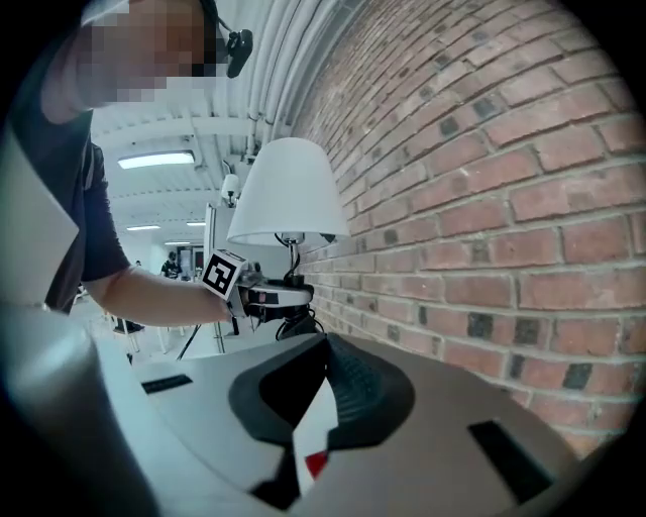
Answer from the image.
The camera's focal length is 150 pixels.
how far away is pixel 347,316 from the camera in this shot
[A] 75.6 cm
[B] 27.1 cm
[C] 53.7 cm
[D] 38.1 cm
C
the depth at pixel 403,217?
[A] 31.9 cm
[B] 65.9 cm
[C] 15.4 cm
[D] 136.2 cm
A
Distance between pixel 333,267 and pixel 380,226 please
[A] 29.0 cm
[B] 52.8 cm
A
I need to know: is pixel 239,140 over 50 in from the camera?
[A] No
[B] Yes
B
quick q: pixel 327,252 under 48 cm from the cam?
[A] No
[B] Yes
A
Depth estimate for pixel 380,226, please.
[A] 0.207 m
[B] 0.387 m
B
